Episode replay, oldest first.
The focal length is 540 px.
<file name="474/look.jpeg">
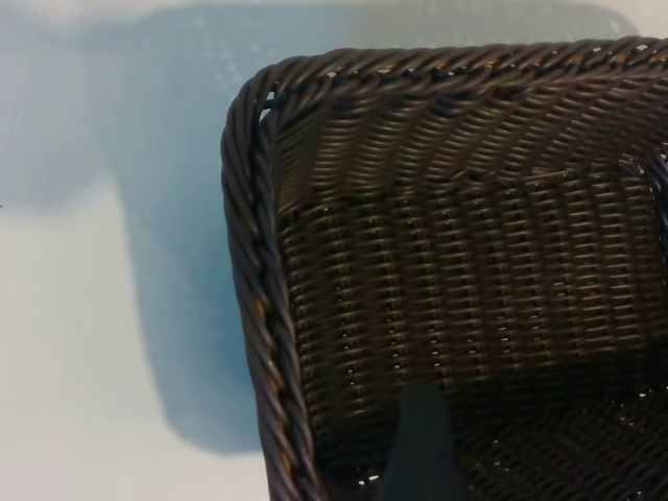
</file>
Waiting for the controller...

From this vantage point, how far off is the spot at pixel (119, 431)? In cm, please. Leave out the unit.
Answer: 16.9
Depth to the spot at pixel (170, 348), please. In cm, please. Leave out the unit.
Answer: 17.4
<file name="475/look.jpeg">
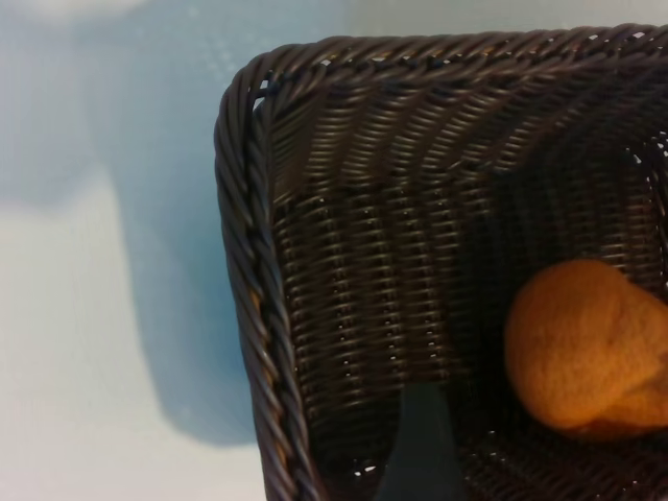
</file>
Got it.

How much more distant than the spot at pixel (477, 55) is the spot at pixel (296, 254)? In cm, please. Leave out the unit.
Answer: 3.9
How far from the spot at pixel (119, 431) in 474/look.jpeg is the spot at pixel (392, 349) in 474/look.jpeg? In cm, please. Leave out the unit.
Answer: 9.1
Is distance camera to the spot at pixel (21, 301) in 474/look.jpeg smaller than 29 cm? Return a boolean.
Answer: True
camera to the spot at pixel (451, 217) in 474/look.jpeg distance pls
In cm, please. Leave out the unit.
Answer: 19.3
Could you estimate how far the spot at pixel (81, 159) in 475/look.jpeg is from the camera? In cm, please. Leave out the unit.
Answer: 16.5
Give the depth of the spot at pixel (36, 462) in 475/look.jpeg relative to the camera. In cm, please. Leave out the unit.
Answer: 16.1
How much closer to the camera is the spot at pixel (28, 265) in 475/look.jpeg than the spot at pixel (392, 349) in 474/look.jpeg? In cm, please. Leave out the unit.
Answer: 2.4
